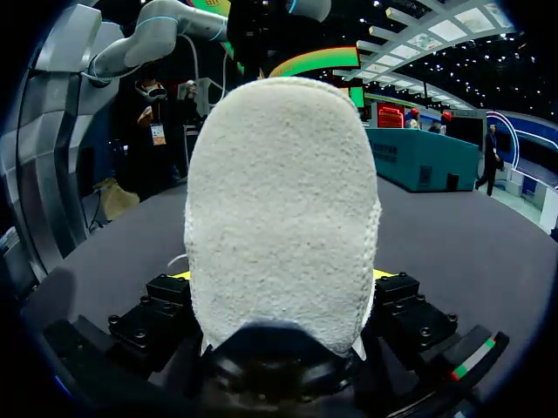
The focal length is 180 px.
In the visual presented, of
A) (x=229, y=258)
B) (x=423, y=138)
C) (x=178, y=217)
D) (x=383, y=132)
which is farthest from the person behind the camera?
(x=383, y=132)

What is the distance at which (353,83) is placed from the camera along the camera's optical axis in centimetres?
619.1

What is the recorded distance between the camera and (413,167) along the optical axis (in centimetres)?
32.8

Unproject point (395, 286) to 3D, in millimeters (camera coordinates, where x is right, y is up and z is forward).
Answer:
(50, -38, 65)

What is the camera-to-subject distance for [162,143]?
1.031m

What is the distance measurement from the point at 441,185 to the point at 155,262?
56.4 centimetres

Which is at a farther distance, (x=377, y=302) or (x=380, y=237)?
(x=380, y=237)

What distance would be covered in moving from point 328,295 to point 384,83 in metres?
8.865

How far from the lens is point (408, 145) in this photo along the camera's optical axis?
33.4cm

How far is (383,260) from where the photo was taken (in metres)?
0.155

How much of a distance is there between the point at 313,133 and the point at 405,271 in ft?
0.518

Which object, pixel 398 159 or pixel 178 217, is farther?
pixel 398 159

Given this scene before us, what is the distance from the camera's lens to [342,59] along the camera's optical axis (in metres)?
5.255

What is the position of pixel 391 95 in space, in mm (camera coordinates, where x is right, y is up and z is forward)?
(4677, 4514, 5988)

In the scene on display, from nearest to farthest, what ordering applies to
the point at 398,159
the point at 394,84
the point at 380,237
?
the point at 380,237
the point at 398,159
the point at 394,84

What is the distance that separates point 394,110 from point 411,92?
5.371 feet

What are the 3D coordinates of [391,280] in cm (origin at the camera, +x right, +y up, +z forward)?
(5.1, -3.8, 7.0)

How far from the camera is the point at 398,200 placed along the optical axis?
0.301 meters

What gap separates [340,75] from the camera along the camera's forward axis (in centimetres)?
609.2

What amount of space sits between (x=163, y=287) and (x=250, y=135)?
0.075m

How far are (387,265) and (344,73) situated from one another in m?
8.263

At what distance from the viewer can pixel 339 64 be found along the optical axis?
5.394 meters
